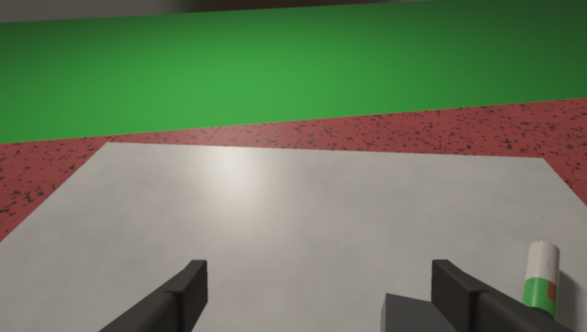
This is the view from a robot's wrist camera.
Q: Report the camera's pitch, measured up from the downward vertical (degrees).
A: 53
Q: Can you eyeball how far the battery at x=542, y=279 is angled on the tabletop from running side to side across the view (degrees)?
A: 55
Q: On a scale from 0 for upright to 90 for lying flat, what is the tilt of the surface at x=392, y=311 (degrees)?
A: 90
